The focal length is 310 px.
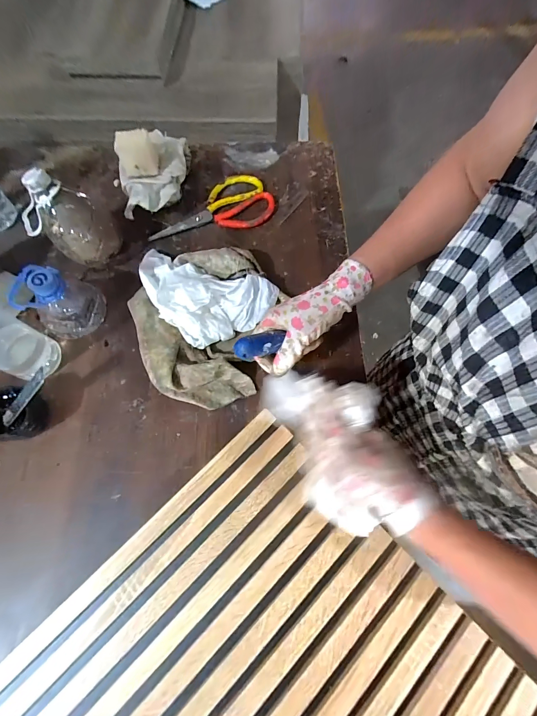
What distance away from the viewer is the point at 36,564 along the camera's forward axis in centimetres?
34.5

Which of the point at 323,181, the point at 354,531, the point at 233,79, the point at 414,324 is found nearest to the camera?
the point at 414,324

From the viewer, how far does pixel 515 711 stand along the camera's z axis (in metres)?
0.30

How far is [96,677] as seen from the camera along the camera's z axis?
30.3cm

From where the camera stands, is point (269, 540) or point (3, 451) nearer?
point (269, 540)

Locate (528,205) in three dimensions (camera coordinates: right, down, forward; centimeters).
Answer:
(14.9, -8.8, 17.9)

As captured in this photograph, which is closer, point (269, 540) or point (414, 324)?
point (414, 324)

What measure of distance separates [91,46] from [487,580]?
1045 mm

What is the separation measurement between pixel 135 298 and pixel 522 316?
16.46 inches

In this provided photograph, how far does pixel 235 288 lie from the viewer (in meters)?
0.43

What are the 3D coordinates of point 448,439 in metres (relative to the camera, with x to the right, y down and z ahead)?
(0.199, 0.090, 0.344)

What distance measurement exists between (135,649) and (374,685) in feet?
0.78

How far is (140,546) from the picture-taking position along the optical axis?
34.1cm

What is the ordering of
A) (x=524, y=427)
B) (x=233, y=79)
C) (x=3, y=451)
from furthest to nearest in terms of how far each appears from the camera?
(x=233, y=79), (x=3, y=451), (x=524, y=427)

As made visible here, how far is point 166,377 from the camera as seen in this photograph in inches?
15.53

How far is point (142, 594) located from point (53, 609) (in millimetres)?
91

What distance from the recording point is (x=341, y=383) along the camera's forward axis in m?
0.35

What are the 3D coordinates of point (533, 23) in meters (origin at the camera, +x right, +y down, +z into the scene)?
(1.378, -1.737, 1.620)

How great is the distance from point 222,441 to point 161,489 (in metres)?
0.09

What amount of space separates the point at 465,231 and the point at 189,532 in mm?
382

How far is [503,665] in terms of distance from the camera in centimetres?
30.9

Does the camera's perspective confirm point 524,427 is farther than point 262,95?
No

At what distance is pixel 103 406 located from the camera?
16.28 inches
